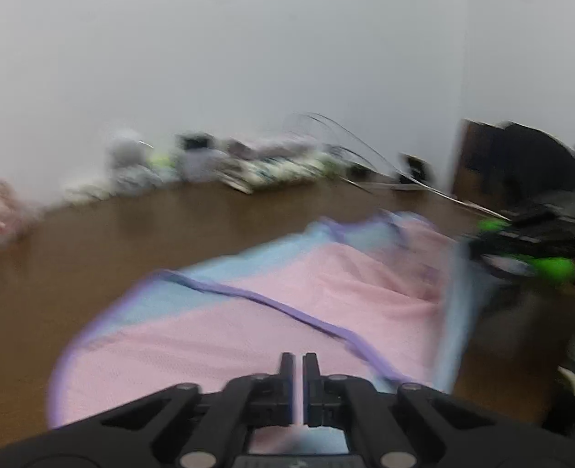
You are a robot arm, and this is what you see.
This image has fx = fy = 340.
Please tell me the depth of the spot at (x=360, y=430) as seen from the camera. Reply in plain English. About 6.9 centimetres from the camera.
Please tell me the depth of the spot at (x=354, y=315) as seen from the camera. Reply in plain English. About 29.3 centimetres from the camera.
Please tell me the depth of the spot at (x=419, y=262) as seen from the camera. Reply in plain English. About 39.1 centimetres from the camera.
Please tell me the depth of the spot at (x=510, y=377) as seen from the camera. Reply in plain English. About 22.1 centimetres from the camera.
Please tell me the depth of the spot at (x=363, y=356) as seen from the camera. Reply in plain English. About 24.3 centimetres from the camera.
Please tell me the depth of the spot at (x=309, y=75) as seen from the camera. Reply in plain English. About 88.1 centimetres from the camera.
